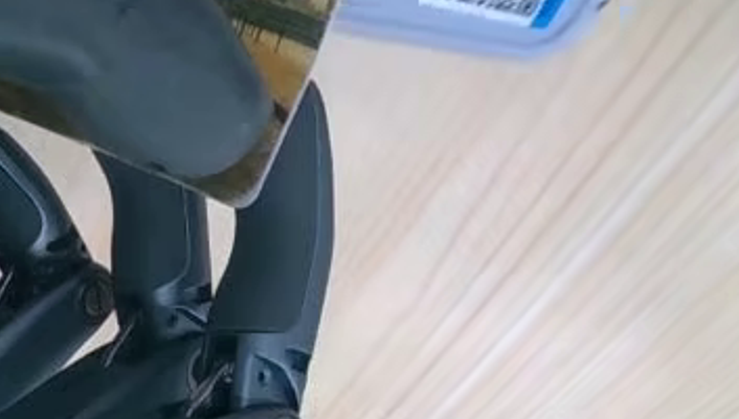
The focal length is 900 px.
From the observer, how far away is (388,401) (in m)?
0.29

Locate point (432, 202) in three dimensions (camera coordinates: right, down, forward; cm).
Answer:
(1.5, -0.2, 22.9)

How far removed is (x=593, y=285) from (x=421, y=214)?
6.4 cm

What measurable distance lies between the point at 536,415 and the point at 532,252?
0.09 meters

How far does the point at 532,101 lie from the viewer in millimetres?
211

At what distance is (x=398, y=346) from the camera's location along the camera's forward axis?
10.64 inches

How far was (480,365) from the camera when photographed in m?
0.29

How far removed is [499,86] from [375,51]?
0.101 ft

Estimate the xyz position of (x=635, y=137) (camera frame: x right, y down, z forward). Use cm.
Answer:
(6.2, -1.7, 22.6)

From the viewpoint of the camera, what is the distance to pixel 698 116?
0.23m

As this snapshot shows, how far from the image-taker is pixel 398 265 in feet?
0.80

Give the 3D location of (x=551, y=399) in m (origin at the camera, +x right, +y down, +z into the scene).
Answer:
(0.059, 0.063, 0.307)

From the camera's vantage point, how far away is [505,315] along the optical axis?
26.9cm

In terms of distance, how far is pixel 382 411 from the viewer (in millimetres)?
294

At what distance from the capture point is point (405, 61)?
0.643 feet
